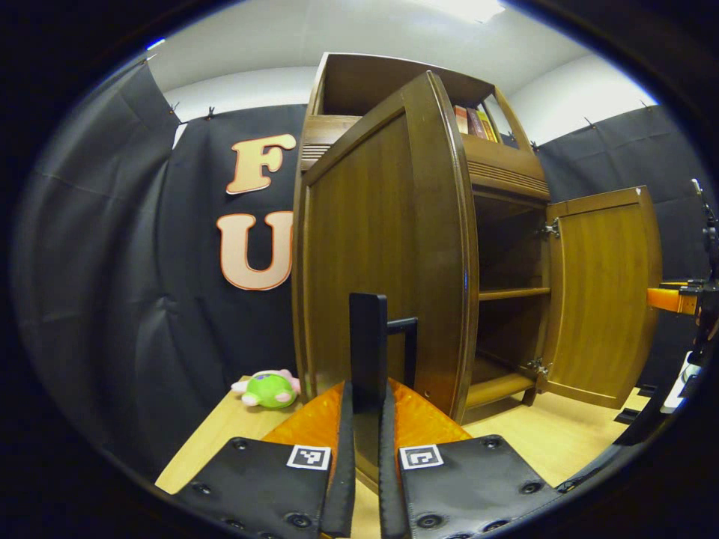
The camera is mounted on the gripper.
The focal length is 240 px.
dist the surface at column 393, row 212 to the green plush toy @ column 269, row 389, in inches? About 25.2in.
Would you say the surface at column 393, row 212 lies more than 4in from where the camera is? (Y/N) Y.
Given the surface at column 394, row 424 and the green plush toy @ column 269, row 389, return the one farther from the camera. The green plush toy @ column 269, row 389.
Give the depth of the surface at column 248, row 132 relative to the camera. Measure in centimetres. About 84.2cm.
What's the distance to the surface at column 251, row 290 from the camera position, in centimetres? About 84.5cm.
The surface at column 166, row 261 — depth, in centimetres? About 69.1cm.
